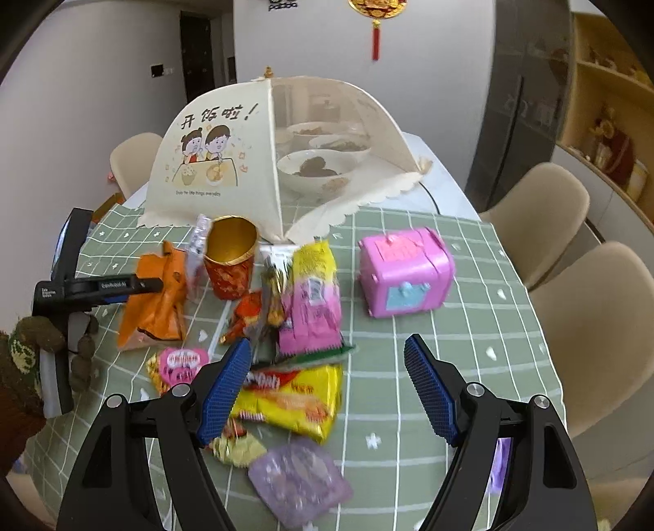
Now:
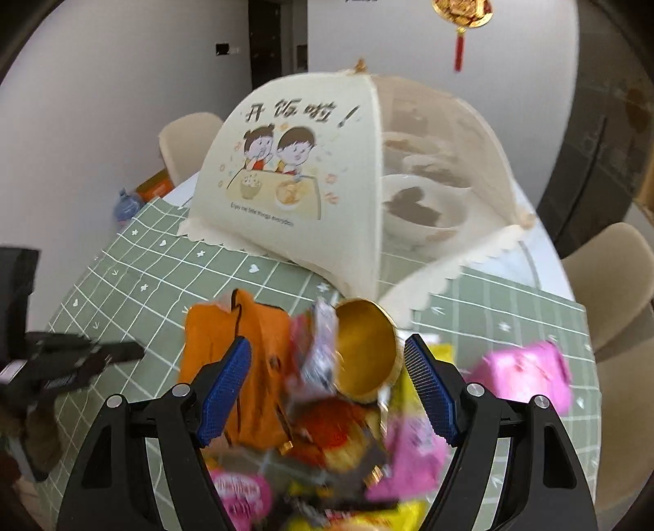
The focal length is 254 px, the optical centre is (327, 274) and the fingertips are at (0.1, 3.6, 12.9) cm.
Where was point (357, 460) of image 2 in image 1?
[266, 317]
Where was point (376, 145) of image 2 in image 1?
[270, 126]
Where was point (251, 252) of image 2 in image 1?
[194, 224]
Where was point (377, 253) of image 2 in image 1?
[278, 199]
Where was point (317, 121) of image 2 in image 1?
[231, 119]
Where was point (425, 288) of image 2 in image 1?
[325, 222]
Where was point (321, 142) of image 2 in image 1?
[233, 133]
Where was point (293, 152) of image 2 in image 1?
[216, 144]
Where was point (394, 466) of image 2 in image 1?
[293, 318]
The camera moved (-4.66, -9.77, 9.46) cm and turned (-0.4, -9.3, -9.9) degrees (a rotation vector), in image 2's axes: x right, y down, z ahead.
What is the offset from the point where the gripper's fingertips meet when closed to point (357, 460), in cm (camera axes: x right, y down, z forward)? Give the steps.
Match in image 1: (266, 317)
Lens distortion: too large to triangulate
Estimated depth ≈ 13.9 cm
Right of the camera ≈ 2.1 cm
Down from the camera ≈ 12.7 cm
From the fingertips = (right, down, depth) - fingertips = (2.1, 12.7, 13.9) - (0.1, 3.6, 12.9) = (2.0, 9.1, 1.0) cm
If I closed now, would that point be between the fingertips? no
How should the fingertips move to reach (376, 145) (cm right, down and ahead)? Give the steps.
Match in image 1: (270, 126)
Lens distortion: too large to triangulate
Estimated depth ≈ 24.3 cm
Right of the camera ≈ 5.2 cm
Down from the camera ≈ -13.9 cm
From the fingertips = (right, down, depth) - fingertips = (5.2, -13.9, 24.3) - (0.1, 3.6, 12.9) = (5.1, -17.5, 11.4) cm
If I closed now, would that point be between the fingertips? no
